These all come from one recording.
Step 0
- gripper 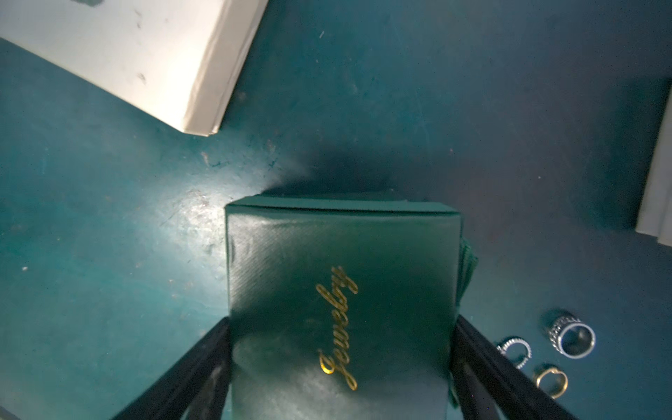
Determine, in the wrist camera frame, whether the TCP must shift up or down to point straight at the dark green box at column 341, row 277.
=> up
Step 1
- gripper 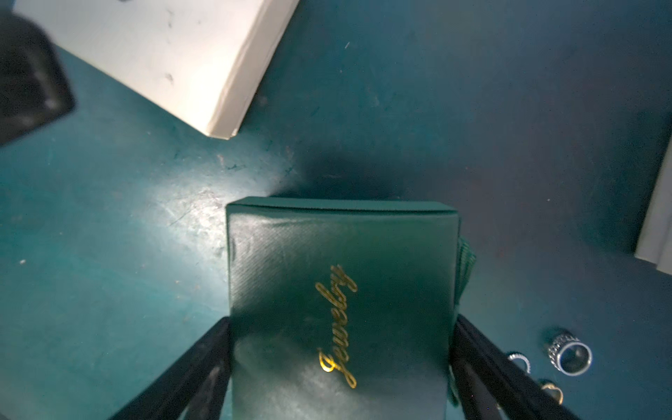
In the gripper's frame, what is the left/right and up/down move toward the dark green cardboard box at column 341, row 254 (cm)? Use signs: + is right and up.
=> (-0.3, +3.6)
